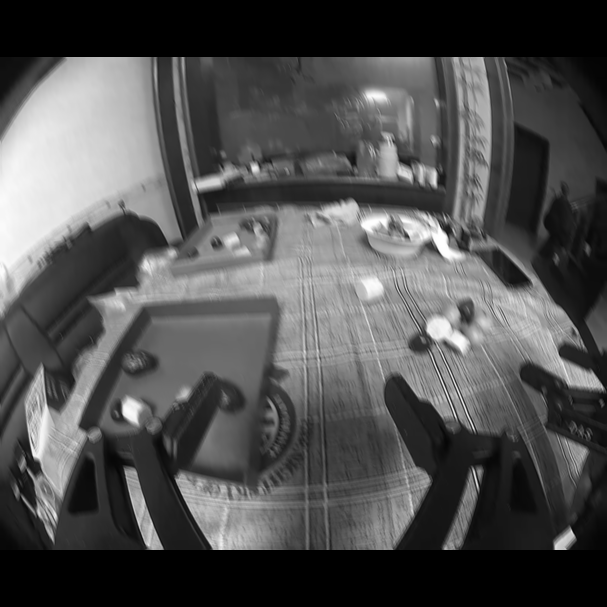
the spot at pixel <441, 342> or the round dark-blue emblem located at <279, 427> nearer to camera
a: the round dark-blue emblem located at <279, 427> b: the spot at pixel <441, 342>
a: the round dark-blue emblem located at <279, 427>
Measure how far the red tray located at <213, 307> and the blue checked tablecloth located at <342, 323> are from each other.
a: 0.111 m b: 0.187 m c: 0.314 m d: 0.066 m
b: 0.187 m
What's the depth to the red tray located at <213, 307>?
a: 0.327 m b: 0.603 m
a: 0.327 m
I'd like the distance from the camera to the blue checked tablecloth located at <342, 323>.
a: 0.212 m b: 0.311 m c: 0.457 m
b: 0.311 m
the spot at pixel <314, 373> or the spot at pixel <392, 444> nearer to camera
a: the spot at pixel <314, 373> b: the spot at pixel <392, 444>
b: the spot at pixel <392, 444>
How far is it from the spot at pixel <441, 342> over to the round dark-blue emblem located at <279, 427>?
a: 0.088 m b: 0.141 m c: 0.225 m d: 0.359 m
c: 0.225 m
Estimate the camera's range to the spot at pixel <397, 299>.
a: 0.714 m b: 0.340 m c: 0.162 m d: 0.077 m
b: 0.340 m
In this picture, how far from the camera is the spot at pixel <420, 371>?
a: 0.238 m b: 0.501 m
a: 0.238 m
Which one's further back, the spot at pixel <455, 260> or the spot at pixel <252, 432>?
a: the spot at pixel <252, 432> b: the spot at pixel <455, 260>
b: the spot at pixel <455, 260>
